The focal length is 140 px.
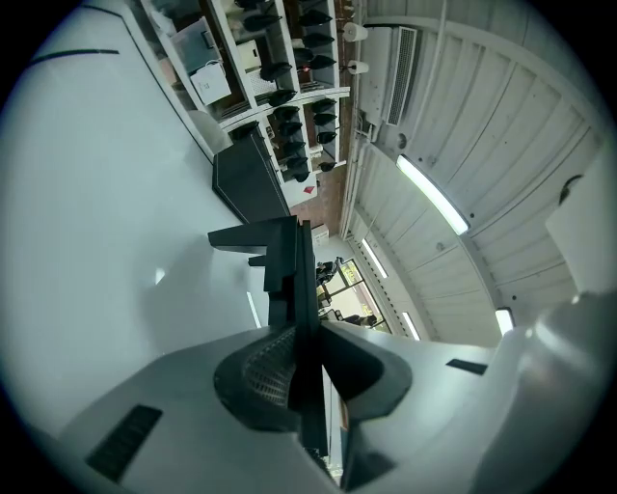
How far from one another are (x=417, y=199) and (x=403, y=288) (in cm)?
221.2

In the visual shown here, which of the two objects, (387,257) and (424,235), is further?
(387,257)

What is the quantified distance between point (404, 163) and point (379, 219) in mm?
2078

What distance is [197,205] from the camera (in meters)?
0.144

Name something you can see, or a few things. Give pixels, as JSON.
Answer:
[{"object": "telephone", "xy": [275, 260]}]

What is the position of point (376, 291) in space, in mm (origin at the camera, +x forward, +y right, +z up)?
(5056, 2582, -1601)

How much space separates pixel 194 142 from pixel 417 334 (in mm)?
4791

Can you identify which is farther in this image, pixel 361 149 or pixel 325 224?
pixel 325 224

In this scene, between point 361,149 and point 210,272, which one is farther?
point 361,149

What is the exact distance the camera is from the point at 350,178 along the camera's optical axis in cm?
317.9

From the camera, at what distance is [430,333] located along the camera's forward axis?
2639mm

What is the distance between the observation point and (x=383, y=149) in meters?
2.150

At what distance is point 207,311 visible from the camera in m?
0.103

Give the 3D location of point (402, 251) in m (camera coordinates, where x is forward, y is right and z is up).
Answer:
(3.130, 2.272, -0.046)

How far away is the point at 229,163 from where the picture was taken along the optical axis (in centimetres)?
21.2

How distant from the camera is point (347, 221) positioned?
15.446ft

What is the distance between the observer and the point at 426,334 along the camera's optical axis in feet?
8.792

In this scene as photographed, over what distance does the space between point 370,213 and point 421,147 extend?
2.375m
